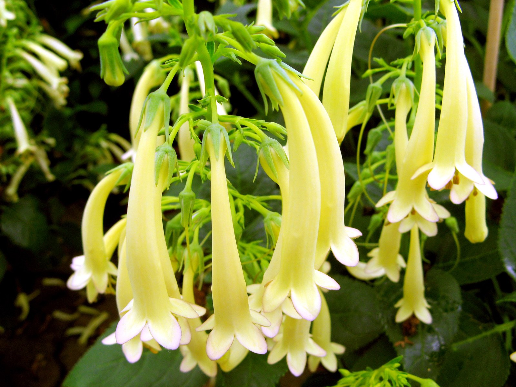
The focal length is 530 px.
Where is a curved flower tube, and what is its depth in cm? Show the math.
Pixel: (300, 220)
Endpoints: (289, 86), (300, 315)
Size in pixels = sqrt((300 - 289)^2 + (315 - 86)^2) = 229 px
Actual size ≈ 4.3 cm
Depth = focal length * actual size / size in pixels = 530 * 4.3 / 229 = 10.0 cm
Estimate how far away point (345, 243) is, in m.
0.108
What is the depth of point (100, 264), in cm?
13.4
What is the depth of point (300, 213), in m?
0.099
